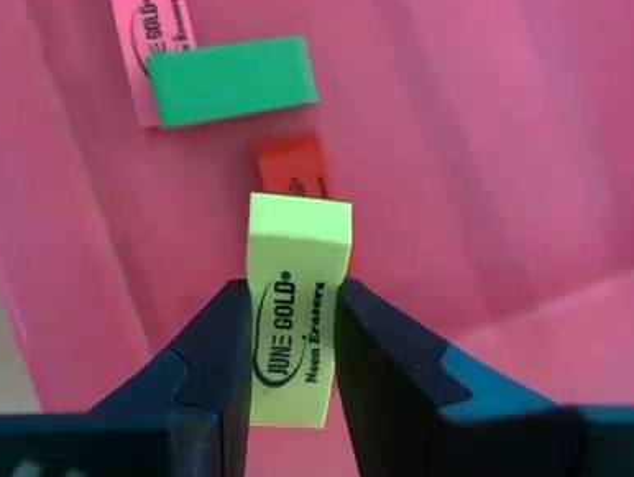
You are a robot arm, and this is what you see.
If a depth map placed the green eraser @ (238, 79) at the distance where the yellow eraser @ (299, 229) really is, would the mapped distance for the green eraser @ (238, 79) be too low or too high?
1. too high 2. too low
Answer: 2.
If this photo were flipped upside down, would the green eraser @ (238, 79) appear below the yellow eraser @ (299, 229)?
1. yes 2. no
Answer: 1.
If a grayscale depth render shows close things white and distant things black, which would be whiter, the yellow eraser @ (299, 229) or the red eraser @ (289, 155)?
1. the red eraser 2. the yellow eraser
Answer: 2.
